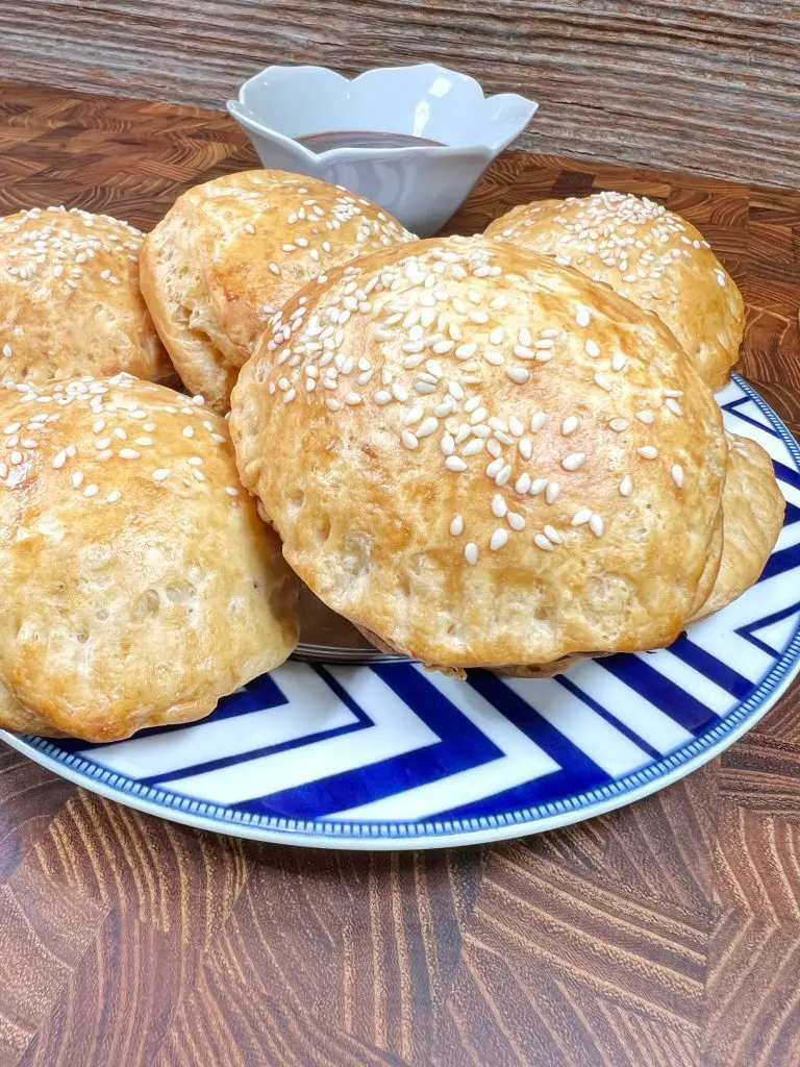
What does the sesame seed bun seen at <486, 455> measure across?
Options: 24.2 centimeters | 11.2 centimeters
11.2 centimeters
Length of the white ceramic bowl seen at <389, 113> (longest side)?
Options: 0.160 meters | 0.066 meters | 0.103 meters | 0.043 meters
0.103 meters
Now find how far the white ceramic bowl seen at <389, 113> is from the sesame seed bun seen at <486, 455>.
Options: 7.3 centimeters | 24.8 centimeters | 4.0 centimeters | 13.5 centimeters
24.8 centimeters
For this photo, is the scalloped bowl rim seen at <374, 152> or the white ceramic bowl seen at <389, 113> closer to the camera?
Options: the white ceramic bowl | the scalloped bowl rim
the scalloped bowl rim
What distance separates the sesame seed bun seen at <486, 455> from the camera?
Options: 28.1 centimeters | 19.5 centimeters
28.1 centimeters
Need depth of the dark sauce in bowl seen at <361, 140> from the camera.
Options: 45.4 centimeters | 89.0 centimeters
45.4 centimeters
